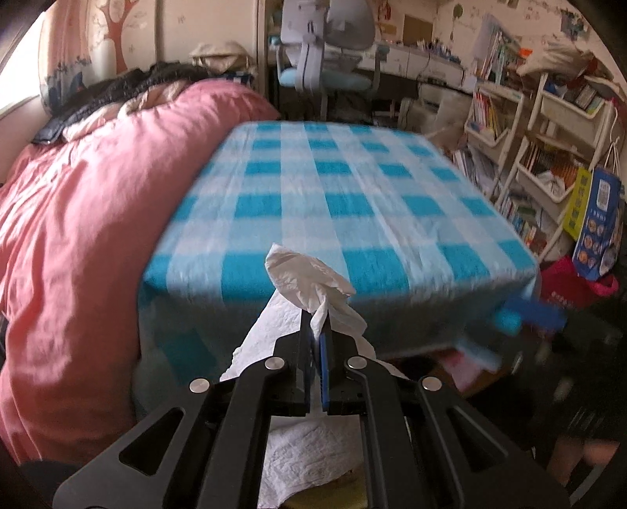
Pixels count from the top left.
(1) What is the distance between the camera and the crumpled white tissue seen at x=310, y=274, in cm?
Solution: 11.7 cm.
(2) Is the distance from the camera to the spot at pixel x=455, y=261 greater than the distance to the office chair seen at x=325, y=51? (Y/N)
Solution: N.
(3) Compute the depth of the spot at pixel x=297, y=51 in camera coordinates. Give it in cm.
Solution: 72.2 cm.
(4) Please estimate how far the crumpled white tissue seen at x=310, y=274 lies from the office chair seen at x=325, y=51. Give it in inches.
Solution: 38.3 in.
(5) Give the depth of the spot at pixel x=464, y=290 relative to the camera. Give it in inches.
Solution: 8.6 in.
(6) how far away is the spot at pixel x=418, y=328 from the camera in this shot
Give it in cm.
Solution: 25.7 cm.
